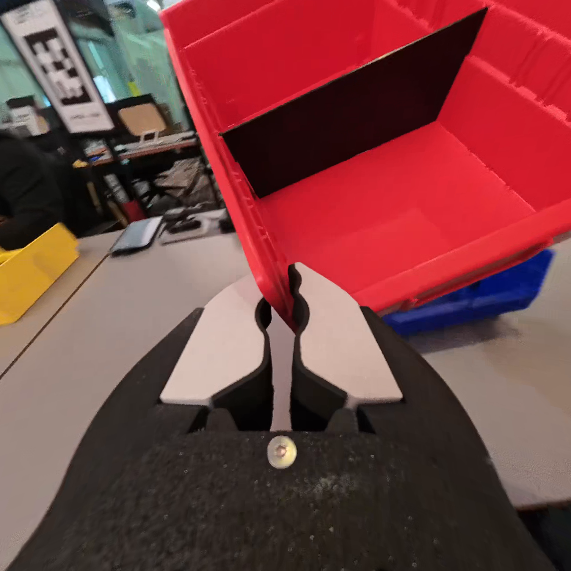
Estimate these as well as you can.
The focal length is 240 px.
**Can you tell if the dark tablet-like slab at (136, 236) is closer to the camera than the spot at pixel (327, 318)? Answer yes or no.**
no

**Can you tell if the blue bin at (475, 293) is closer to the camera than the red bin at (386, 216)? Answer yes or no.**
no

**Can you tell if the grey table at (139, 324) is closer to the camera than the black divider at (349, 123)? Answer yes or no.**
no

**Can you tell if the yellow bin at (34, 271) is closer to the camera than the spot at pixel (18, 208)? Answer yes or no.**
yes

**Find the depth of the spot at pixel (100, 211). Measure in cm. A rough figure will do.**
113 cm

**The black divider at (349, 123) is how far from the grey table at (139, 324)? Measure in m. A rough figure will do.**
0.44 m

